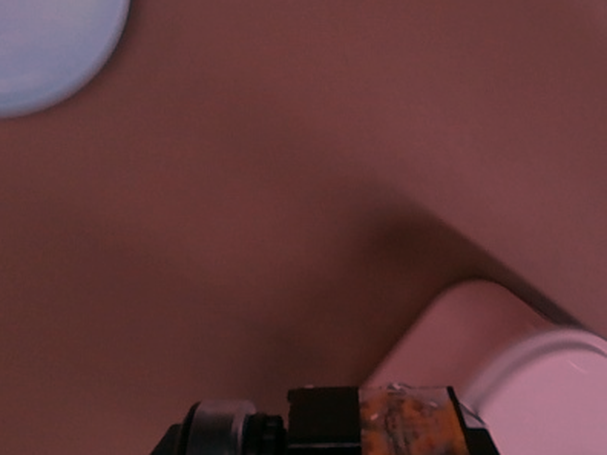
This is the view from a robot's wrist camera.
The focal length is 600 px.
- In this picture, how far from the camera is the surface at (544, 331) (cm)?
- The camera is 37.2 cm from the surface at (544, 331).
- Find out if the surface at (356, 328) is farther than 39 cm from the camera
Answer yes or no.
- Yes
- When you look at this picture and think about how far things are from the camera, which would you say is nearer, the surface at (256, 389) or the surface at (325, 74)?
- I'd say the surface at (325, 74).
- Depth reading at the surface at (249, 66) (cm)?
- Around 41.8 cm.
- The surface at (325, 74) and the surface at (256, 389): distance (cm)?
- Looks like 26.8 cm.
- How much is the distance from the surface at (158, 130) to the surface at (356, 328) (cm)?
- My estimate is 22.6 cm.
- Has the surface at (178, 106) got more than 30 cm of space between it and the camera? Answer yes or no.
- Yes
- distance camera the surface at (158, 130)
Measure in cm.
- It's about 42.4 cm away.
